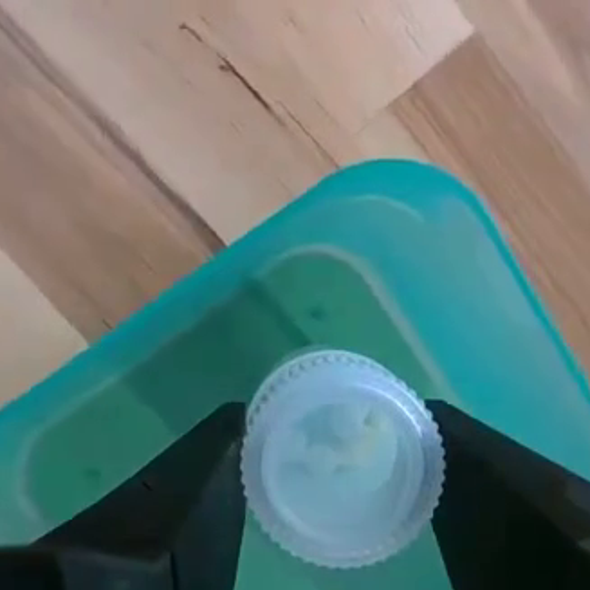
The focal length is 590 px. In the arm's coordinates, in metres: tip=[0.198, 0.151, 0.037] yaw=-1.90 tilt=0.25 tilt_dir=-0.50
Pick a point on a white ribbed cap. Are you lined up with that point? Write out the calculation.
White ribbed cap: pixel (341, 459)
Going straight down, the gripper lands at: (343, 423)
Offset right in the image ≈ -0.003 m
Offset up in the image ≈ 0.001 m
Image right, in the arm's axes = (cos(yaw), sin(yaw)) = (cos(-1.90), sin(-1.90)) = (-0.323, -0.946)
Image up, in the arm's axes = (-sin(yaw), cos(yaw)) = (0.946, -0.323)
Move = offset right × image right + offset up × image up = -0.003 × (-0.323, -0.946) + 0.001 × (0.946, -0.323) = (0.002, 0.003) m
New position = tip + move = (0.198, 0.151) + (0.002, 0.003) = (0.200, 0.154) m
Distance to move = √(0.002² + 0.003²) = 0.004 m
Lined up (within 0.02 m)? 0.004 < 0.02, so yes
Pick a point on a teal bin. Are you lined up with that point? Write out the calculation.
Teal bin: pixel (408, 190)
Going straight down, the gripper lands at: (343, 423)
Offset right in the image ≈ 0.024 m
Offset up in the image ≈ 0.050 m
Image right, in the arm's axes = (cos(yaw), sin(yaw)) = (cos(-1.90), sin(-1.90)) = (-0.323, -0.946)
Image up, in the arm's axes = (-sin(yaw), cos(yaw)) = (0.946, -0.323)
Move = offset right × image right + offset up × image up = 0.024 × (-0.323, -0.946) + 0.050 × (0.946, -0.323) = (0.040, -0.039) m
New position = tip + move = (0.198, 0.151) + (0.040, -0.039) = (0.238, 0.112) m
Distance to move = √(0.040² + (-0.039)²) = 0.056 m
Lined up (within 0.02 m)? 0.056 ≥ 0.02, so no
